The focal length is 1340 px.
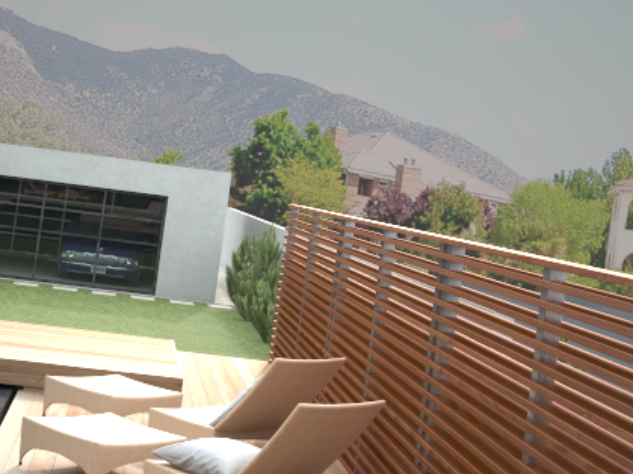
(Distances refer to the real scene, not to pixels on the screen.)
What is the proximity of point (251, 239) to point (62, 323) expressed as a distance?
6.90 meters

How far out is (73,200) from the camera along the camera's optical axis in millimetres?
28181

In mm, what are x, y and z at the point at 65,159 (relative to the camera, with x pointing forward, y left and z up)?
(27960, 5273, 1637)

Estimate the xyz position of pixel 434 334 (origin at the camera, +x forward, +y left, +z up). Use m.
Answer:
(7.51, -0.65, -0.53)

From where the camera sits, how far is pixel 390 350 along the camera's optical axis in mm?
8606

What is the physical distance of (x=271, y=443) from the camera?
7027mm

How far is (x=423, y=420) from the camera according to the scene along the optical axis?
25.1ft

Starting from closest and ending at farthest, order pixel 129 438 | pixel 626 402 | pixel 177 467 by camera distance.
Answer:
pixel 626 402
pixel 177 467
pixel 129 438

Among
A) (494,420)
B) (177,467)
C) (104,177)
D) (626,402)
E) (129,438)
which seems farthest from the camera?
(104,177)

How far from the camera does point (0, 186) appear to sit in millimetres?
27955

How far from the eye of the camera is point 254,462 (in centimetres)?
710

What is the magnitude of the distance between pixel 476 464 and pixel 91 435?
270 centimetres

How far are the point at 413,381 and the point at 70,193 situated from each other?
69.2 ft

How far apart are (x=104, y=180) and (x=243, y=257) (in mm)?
3420

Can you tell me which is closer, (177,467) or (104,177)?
(177,467)

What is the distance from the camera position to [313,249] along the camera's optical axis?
12.5 meters

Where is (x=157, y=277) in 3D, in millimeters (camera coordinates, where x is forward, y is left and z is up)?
(28353, 3349, -823)

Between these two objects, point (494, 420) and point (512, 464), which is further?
point (494, 420)

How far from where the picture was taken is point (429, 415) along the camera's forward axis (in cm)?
741

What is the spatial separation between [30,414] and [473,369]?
452cm

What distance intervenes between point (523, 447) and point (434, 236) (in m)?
2.21

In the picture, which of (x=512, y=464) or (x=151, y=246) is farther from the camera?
(x=151, y=246)

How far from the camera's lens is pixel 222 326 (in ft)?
78.9
